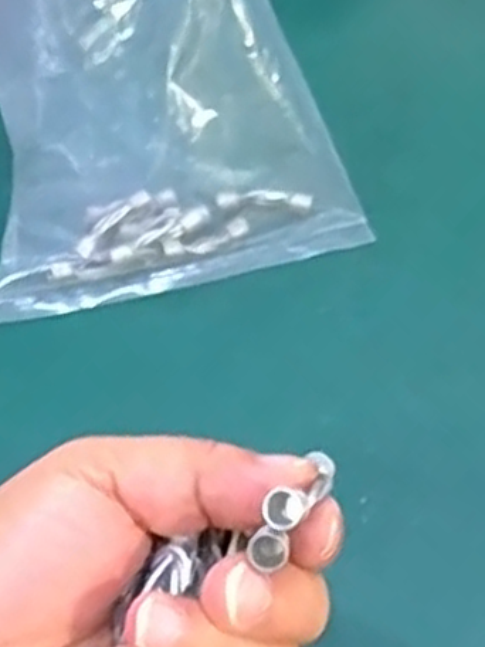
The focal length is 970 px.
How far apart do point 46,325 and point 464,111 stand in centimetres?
20.3

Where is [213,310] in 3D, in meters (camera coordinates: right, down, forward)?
(-0.011, -0.006, 0.367)

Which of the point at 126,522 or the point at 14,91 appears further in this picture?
the point at 14,91

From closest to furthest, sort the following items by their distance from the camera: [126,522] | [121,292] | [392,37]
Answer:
1. [126,522]
2. [121,292]
3. [392,37]

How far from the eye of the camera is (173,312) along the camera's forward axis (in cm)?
36.6

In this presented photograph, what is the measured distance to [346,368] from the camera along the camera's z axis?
0.354 metres

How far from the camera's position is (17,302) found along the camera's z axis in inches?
14.14

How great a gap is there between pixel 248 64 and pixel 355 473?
14.7 centimetres

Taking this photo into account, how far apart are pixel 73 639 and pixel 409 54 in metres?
0.309

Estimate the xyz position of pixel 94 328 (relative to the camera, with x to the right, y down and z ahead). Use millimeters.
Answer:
(-55, 1, 362)

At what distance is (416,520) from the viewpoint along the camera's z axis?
330 mm

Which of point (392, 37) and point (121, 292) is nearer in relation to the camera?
point (121, 292)

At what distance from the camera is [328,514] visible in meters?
0.232

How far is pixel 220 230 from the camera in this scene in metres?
0.373

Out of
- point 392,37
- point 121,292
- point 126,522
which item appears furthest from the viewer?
point 392,37

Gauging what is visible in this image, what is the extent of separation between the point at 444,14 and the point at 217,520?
31.3 centimetres

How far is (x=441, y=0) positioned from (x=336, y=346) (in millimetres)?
206

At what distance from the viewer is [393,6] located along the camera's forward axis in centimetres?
45.8

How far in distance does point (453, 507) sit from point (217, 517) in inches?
4.95

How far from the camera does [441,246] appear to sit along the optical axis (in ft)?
1.257

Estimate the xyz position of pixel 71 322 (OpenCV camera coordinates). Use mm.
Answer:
(-63, -1, 362)

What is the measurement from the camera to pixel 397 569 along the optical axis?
323 mm

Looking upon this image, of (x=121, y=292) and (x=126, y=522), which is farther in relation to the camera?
(x=121, y=292)
